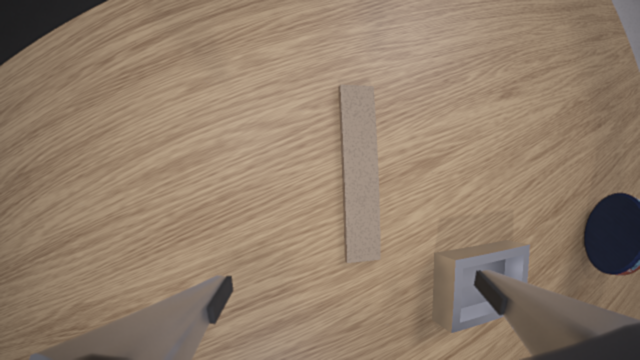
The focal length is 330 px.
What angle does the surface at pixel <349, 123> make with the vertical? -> Approx. 90 degrees.
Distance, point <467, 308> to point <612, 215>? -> Approx. 19.4 centimeters.
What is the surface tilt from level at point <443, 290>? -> Approx. 90 degrees.
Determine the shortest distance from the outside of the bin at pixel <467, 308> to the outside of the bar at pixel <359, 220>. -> Approx. 4.7 centimeters.
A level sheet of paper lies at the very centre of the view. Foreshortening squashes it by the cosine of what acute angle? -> Approx. 11 degrees.
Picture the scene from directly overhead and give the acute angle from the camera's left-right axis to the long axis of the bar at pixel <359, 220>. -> Approx. 88 degrees.
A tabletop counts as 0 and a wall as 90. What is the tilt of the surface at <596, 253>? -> Approx. 90 degrees.
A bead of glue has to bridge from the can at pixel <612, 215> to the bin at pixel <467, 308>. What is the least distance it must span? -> Approx. 11.9 centimeters.
